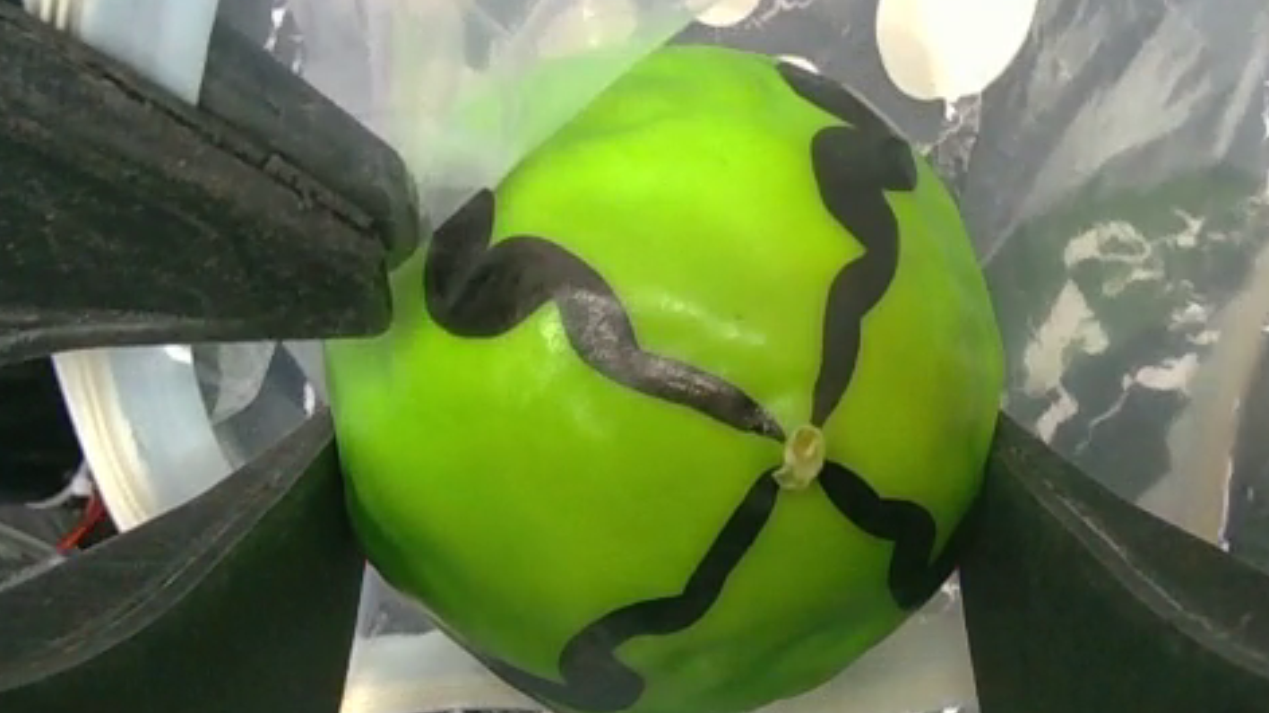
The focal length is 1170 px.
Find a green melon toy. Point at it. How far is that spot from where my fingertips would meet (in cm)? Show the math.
Where the fingertips would meet: at (667, 431), depth ≈ 14.9 cm
Green melon toy: at (676, 388), depth ≈ 10.5 cm
Forward = object depth - fingertip depth = 10.5 - 14.9 = -4.4 cm
Right of the fingertips ≈ 0.1 cm
Down from the fingertips ≈ -0.9 cm
Total distance = √(forward² + right² + down²) = √((-4.4)² + 0.1² + (-0.9)²) = 4.5 cm
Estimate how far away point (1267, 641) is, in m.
0.076
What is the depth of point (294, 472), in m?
0.117
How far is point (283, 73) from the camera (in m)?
0.101
